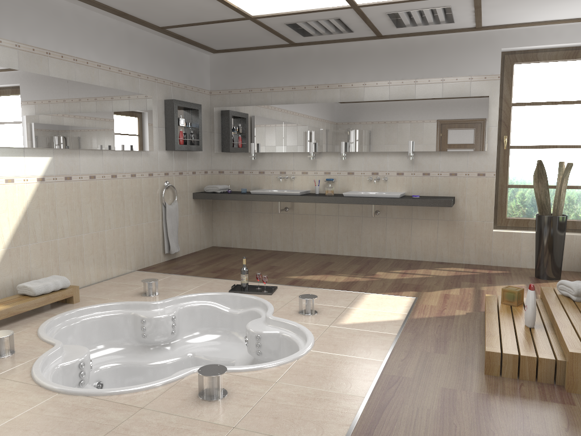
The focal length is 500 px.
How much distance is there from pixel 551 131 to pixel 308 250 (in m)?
3.15

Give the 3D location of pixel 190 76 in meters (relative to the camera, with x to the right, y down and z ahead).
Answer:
(-1.27, -1.79, 6.36)

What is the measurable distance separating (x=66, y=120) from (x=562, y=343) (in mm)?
4132

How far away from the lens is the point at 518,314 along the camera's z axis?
11.4 feet

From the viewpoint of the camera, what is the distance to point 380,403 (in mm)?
2501

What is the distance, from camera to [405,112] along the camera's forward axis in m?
5.85

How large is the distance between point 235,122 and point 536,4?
367cm

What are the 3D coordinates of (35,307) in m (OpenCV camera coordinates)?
(-1.96, 0.69, 3.86)

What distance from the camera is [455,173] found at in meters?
5.80

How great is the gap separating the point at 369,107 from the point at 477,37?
139 cm

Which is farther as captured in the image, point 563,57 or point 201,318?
point 563,57

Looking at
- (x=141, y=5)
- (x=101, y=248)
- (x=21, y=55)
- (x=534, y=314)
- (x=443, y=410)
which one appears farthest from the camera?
(x=101, y=248)

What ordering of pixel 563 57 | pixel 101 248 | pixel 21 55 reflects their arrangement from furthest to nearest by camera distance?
1. pixel 563 57
2. pixel 101 248
3. pixel 21 55

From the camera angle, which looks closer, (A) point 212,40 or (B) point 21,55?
(B) point 21,55

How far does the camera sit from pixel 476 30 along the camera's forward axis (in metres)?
5.40

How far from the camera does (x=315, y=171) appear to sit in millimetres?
6406

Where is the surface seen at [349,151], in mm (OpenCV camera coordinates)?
(723, -806, 6132)

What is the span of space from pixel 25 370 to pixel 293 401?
1.58 meters

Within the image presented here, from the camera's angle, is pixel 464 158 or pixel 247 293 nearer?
pixel 247 293

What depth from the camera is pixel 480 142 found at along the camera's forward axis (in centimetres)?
559

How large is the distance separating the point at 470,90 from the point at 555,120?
3.20ft

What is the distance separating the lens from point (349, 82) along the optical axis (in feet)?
20.1

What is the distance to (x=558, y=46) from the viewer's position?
5411 mm
